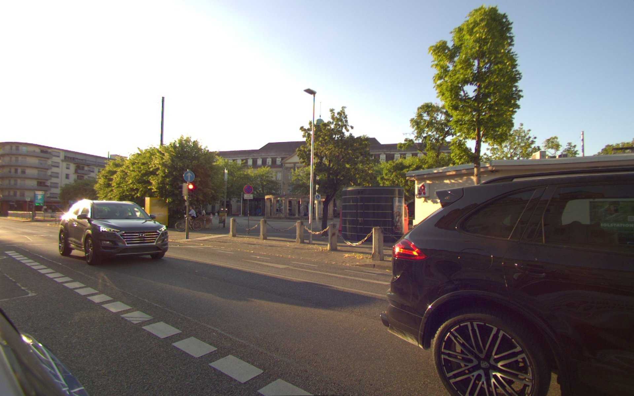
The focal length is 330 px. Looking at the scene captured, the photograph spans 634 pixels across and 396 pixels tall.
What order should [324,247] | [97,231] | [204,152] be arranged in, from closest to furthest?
[97,231] → [324,247] → [204,152]

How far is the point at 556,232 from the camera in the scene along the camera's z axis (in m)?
2.27

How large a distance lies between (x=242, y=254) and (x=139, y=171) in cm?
2015

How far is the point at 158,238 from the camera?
9.11 meters

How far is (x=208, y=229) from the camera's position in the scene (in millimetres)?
26997

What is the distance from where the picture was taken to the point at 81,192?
65.0 metres

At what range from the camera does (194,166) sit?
84.8 ft

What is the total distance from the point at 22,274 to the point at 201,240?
10967mm

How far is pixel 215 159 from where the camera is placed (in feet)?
93.8

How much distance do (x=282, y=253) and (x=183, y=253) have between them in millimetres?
3572

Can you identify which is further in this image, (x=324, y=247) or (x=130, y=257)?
(x=324, y=247)

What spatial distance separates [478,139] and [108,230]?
33.5 ft

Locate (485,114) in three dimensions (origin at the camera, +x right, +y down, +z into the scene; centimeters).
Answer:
(472, -219, 898)

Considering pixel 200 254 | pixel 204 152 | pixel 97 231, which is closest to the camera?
pixel 97 231

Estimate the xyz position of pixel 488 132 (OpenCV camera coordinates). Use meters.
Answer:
(5.44, -1.93, 10.16)

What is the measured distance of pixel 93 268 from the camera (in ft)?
25.5

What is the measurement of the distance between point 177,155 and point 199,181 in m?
3.81

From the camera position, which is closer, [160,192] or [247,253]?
[247,253]

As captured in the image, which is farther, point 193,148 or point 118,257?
point 193,148

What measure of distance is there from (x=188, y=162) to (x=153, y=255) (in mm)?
17120

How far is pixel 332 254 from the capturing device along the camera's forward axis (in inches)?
479

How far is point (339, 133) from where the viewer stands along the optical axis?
20511mm

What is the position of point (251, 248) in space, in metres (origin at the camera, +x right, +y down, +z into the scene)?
(-2.64, 2.17, 14.22)
